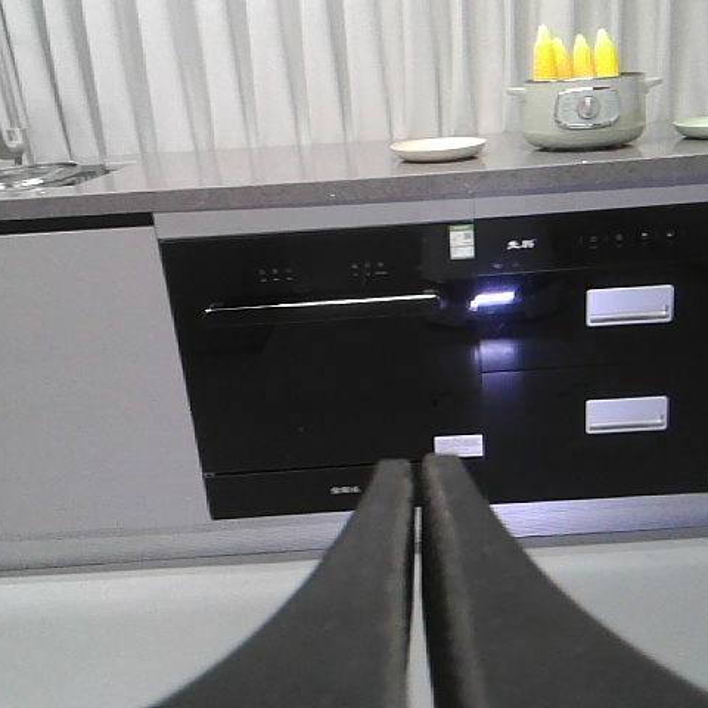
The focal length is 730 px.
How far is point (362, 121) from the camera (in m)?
1.895
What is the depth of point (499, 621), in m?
0.072
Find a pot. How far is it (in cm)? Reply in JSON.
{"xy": [570, 114], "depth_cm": 138.4}
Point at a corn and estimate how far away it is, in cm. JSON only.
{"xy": [583, 65], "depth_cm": 152.6}
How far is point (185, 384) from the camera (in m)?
1.447
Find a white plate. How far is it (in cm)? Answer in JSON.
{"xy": [425, 148], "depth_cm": 155.4}
